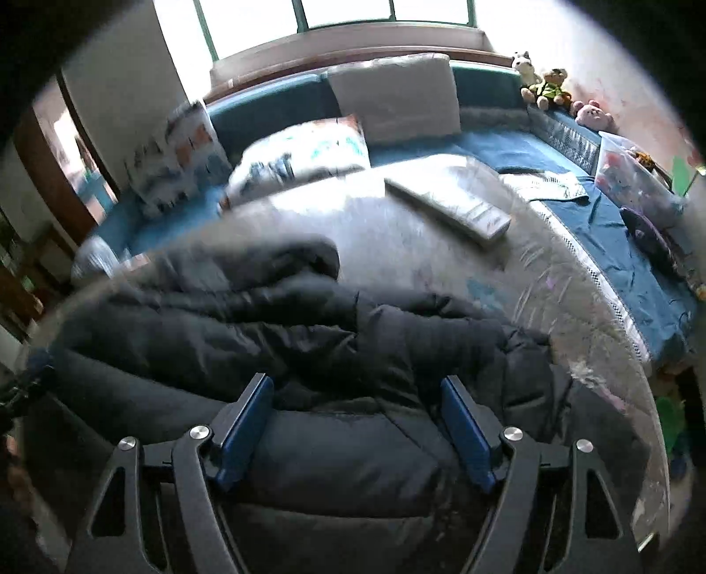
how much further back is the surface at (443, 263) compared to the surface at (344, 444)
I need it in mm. About 115mm.
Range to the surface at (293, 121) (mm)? About 1103mm.
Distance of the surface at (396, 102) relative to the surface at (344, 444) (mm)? About 1386mm.
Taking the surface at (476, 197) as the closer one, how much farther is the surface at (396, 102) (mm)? About 772mm.
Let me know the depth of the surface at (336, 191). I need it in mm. About 287mm.
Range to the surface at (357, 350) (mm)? About 121mm.
